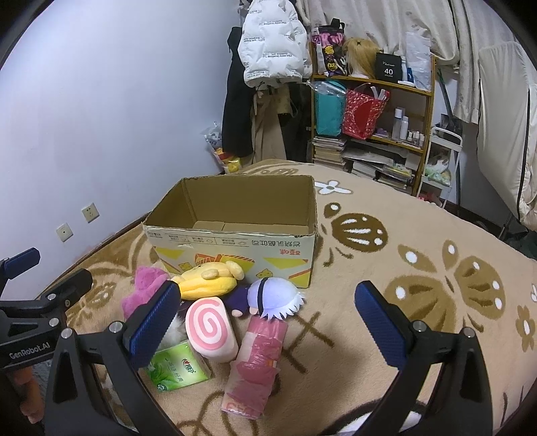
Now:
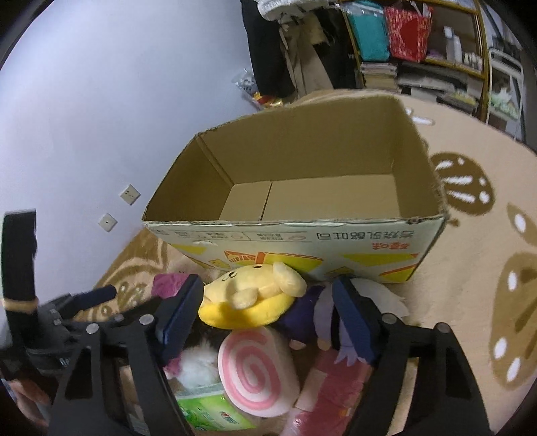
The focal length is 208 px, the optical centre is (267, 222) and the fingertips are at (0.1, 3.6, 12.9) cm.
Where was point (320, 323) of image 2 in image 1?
[251, 297]
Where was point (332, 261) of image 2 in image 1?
[259, 263]
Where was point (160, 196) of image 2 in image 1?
[155, 213]
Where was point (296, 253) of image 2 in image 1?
[240, 255]
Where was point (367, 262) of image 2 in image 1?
[279, 264]
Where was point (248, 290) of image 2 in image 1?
[211, 270]
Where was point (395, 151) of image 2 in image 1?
[308, 211]
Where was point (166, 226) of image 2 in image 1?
[165, 230]
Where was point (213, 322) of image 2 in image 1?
[185, 293]
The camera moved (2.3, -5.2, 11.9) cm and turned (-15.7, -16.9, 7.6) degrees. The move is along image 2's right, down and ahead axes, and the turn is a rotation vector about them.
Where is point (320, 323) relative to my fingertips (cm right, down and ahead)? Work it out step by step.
In image 1: (251, 297)
Lens distortion: noticeable, but triangulation still works here
Corrected for the turn = (251, 297) rotated by (15.7, 16.9, -7.6) degrees = (319, 235)
Parallax in y = 235 − 323 = -88 px
Pixels from centre = 235 − 222 = 13 px
Depth = (focal length × move down − pixels from centre × move ahead) ÷ parallax = (208 × (-5.2) − 13 × 11.9) ÷ (-88) = (-1081.6 − 154.7) ÷ (-88) = -1236.3 ÷ (-88) = 14.0 cm
Right of the camera ≈ 4.0 cm
Down from the camera ≈ 7.6 cm
From the fingertips = (right, down, depth) − fingertips = (4.0, 7.6, 14.0) − (0.1, 3.6, 12.9) = (3.9, 4.0, 1.1) cm
Would the fingertips close on that exact spot? no
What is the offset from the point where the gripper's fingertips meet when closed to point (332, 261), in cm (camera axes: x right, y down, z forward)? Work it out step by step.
In image 1: (259, 263)
Lens distortion: small
Corrected for the turn = (259, 263) rotated by (15.7, 16.9, -7.6) degrees = (323, 202)
Parallax in y = 202 − 261 = -59 px
Pixels from centre = 202 − 222 = -20 px
Depth = (focal length × move down − pixels from centre × move ahead) ÷ parallax = (208 × (-5.2) − (-20) × 11.9) ÷ (-59) = (-1081.6 − (-238)) ÷ (-59) = -843.6 ÷ (-59) = 14.3 cm
Right of the camera ≈ 4.6 cm
Down from the camera ≈ 2.8 cm
From the fingertips = (right, down, depth) − fingertips = (4.6, 2.8, 14.3) − (0.1, 3.6, 12.9) = (4.5, -0.8, 1.4) cm
Would the fingertips close on that exact spot? no
